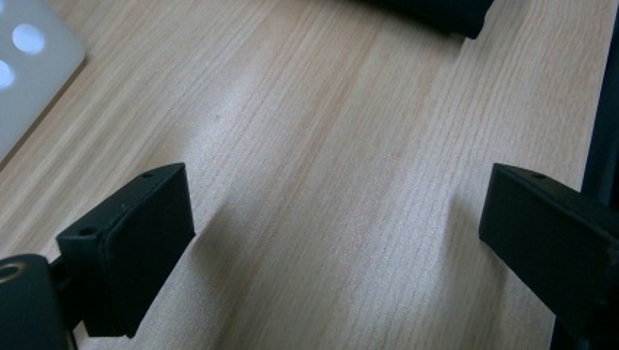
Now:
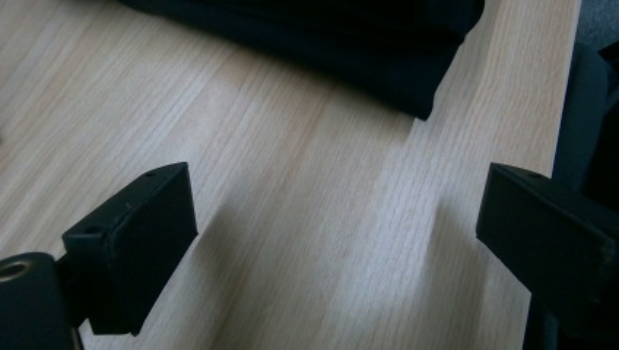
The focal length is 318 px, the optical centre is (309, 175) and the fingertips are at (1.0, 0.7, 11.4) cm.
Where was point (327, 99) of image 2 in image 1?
[380, 28]
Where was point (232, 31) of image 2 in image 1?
out of view
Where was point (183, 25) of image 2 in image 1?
out of view
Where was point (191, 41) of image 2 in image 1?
out of view
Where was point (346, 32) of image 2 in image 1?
out of view
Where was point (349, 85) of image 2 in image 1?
[400, 15]
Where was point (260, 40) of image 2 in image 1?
out of view
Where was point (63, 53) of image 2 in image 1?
out of view
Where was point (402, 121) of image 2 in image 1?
[451, 46]
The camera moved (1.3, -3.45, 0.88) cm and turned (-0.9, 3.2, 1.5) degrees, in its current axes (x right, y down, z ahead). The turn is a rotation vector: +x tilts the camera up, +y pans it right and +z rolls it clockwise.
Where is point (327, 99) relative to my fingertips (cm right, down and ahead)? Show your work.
In image 1: (380, 28)
Lens distortion: small
Without the rotation = (380, 28) rotated by (0.9, -3.2, -1.5) degrees = (358, 22)
Disparity in y = 22 - 99 = -77 px
Pixels from centre = 22 - 175 = -153 px
Depth = (focal length · move down - pixels from centre · move ahead) / disparity = (318 · (-3.45) - (-153) · 0.88) / (-77) = (-1097.1 - (-134.64)) / (-77) = -962.46 / (-77) = 12.5 cm
Right of the camera = (x - centre x) · depth / focal length = (327 - 309) · 12.5 / 318 = 0.7 cm
Down from the camera = (y - centre y) · depth / focal length = (99 - 175) · 12.5 / 318 = -3.0 cm
From the fingertips = (right, down, depth) - fingertips = (0.7, -3.0, 12.5) - (1.0, 0.7, 11.4) = (-0.3, -3.7, 1.1) cm
Between the fingers? no
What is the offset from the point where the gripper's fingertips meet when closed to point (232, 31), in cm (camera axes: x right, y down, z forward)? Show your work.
In image 1: out of view, so can't triangulate
Depth by eye ≈ 12.2 cm
Right of the camera = (x - centre x) · depth / focal length = (232 - 309) · 12.2 / 318 = -3.0 cm
Down from the camera = (y - centre y) · depth / focal length = (31 - 175) · 12.2 / 318 = -5.5 cm
From the fingertips = (right, down, depth) - fingertips = (-3.0, -5.5, 12.2) - (1.0, 0.7, 11.4) = (-4.0, -6.2, 0.8) cm
Between the fingers? no
